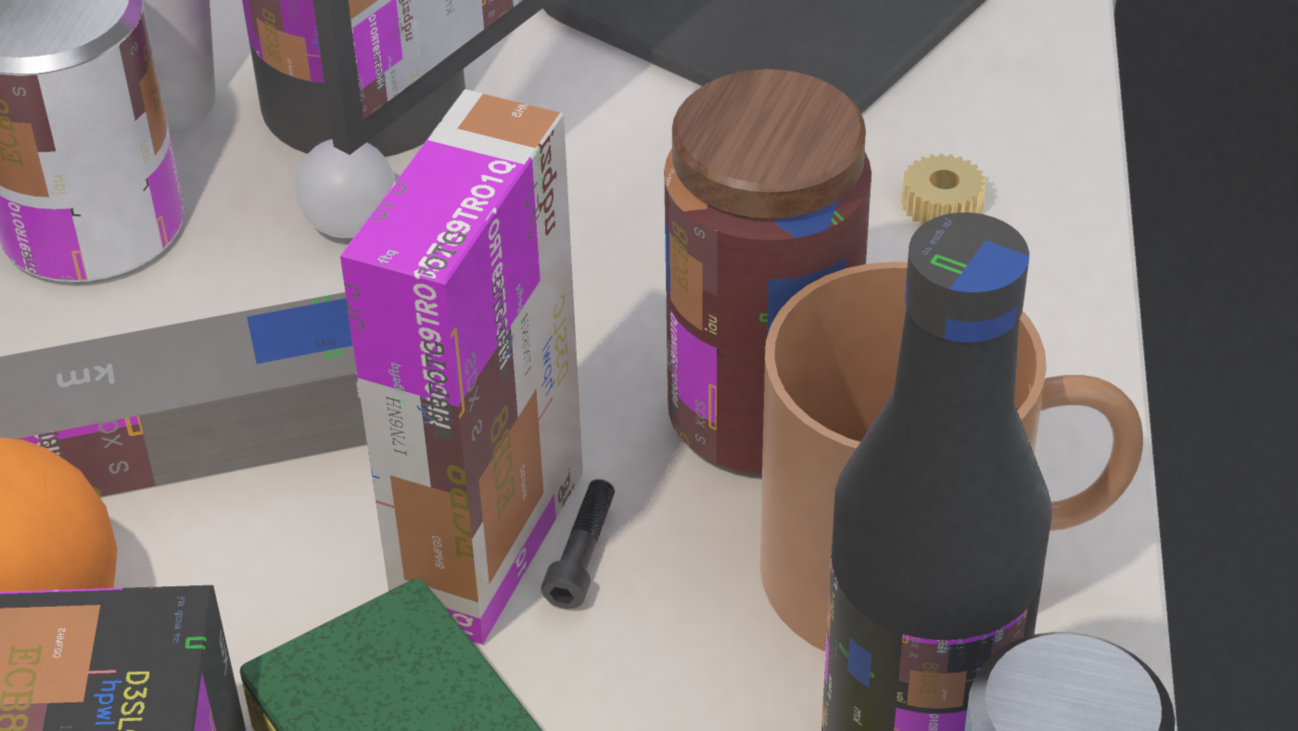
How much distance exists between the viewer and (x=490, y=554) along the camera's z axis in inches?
30.65

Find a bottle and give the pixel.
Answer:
[938,497]

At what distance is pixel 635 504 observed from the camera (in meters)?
0.84

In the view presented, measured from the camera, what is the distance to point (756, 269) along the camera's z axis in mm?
774

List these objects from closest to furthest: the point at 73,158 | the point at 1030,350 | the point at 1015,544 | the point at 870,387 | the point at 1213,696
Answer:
the point at 1015,544, the point at 1030,350, the point at 870,387, the point at 73,158, the point at 1213,696

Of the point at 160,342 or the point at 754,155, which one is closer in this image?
the point at 754,155

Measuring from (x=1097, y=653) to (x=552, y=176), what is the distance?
23.4 centimetres

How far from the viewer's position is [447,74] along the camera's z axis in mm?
878

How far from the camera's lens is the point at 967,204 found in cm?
93.8

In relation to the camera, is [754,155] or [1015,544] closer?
[1015,544]

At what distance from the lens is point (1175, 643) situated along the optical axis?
6.180ft

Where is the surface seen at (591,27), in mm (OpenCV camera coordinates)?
(-25, -148, 1033)

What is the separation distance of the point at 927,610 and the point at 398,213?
0.647ft

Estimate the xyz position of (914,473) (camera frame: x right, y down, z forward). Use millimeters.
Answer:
(70, 28, 621)

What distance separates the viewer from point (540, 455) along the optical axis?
80.0 cm

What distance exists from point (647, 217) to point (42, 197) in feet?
0.78

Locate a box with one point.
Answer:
(469, 354)

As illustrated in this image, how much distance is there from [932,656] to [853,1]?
45.5cm

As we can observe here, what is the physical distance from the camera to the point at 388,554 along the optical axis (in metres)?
0.78
